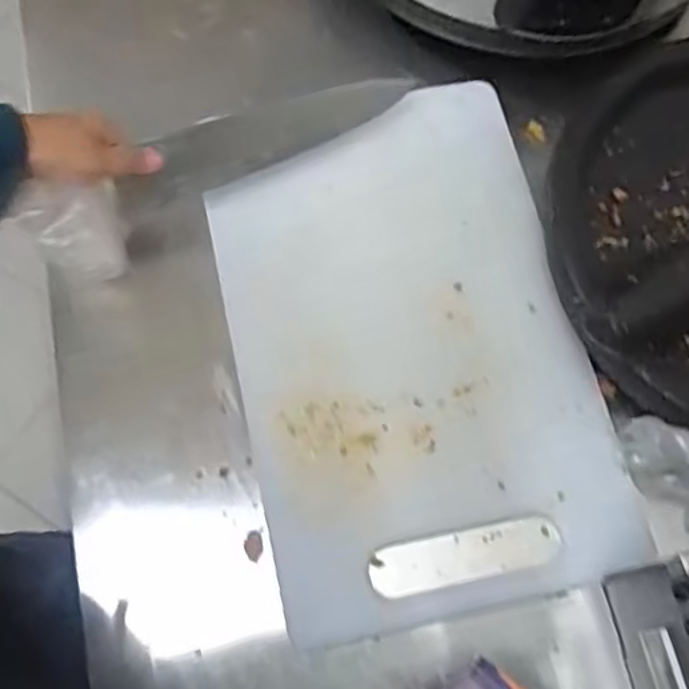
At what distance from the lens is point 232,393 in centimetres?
55.7

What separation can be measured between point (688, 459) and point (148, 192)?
1.333ft

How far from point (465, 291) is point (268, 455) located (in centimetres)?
18.6

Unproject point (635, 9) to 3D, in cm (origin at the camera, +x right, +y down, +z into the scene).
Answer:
(21.7, -25.0, 60.2)

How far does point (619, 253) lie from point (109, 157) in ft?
1.190

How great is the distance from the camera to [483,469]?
21.34 inches

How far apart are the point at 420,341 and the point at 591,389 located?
0.411 feet

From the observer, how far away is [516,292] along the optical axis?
585 mm

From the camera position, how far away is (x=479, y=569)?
52.1 cm

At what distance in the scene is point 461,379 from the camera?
22.17 inches

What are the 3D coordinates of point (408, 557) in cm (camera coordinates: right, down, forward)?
(4.2, 14.1, 52.4)

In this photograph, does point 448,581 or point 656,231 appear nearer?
point 448,581

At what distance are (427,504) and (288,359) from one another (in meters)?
0.138

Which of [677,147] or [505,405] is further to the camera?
[677,147]

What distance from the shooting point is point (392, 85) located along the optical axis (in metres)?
0.607

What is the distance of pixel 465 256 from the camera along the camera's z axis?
1.929ft

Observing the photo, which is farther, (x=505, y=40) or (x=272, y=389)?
(x=505, y=40)

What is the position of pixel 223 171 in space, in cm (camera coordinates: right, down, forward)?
(-8.7, -12.4, 56.9)

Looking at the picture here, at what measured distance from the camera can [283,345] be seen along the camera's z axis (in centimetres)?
55.9

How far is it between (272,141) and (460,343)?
0.664 ft

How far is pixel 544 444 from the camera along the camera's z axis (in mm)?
553
